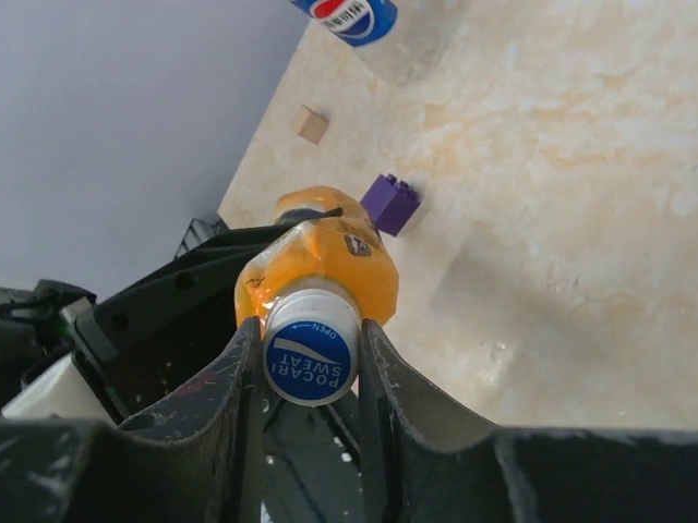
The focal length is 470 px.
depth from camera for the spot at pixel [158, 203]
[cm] It's roughly 71.5cm from the lens.
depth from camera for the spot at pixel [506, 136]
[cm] It's roughly 36.8cm from the lens.
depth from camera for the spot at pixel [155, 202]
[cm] It's roughly 71.1cm from the lens.
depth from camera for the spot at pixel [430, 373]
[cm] It's roughly 36.3cm from the lens.
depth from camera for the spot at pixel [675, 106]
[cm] It's roughly 28.7cm from the lens.
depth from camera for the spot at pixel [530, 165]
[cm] It's roughly 34.7cm from the lens.
